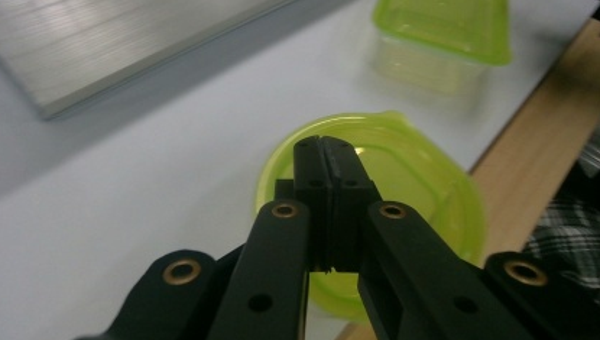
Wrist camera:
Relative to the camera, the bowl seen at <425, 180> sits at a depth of 8.5 in.
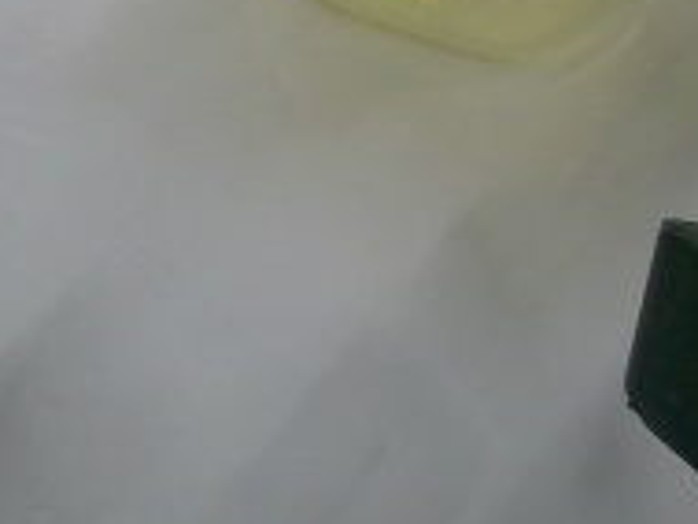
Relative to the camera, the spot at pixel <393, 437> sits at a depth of 4.7 in.
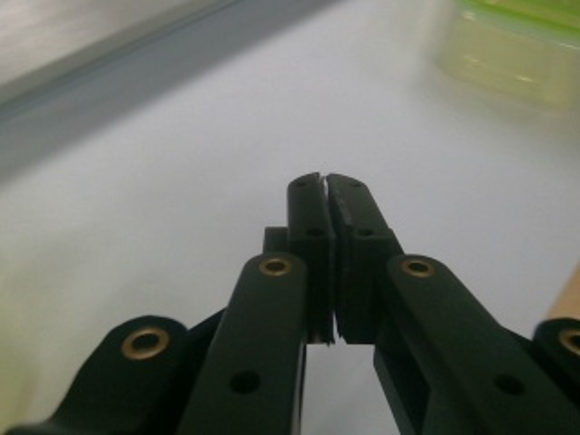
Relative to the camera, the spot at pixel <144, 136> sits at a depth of 7.7 in.
